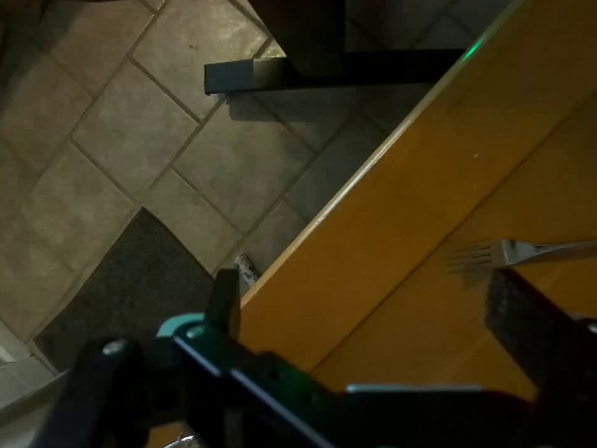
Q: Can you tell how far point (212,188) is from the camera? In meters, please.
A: 1.297
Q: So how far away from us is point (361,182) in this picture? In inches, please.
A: 14.6
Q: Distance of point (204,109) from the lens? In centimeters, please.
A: 128.9
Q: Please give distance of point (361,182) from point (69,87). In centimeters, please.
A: 128.5
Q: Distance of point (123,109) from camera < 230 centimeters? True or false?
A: true
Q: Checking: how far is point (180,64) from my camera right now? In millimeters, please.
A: 1291
